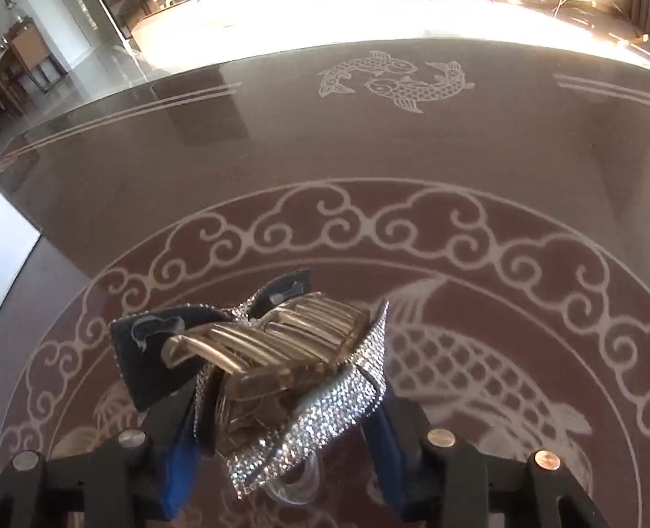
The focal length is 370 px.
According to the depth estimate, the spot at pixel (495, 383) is 11.5 cm from the camera.
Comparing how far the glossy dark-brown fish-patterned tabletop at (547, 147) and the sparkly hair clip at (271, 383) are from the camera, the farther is the glossy dark-brown fish-patterned tabletop.
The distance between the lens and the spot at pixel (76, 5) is 272.3 cm.
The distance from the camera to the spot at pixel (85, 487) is 5.4 cm.
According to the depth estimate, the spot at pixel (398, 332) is 13.4 cm from the camera.
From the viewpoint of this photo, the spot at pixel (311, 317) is 10.8 cm away.
